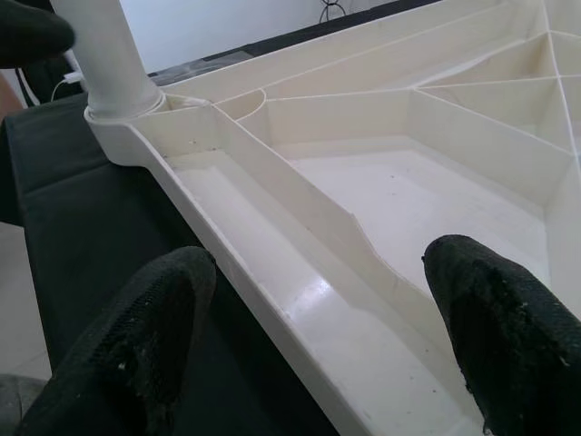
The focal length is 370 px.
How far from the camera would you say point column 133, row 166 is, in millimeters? 270
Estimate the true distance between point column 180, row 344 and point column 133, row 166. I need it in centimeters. 22.3
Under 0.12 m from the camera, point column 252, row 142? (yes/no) No
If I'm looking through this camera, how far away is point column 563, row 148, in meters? 0.202
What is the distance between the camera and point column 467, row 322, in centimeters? 7.8
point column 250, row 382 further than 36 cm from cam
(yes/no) No
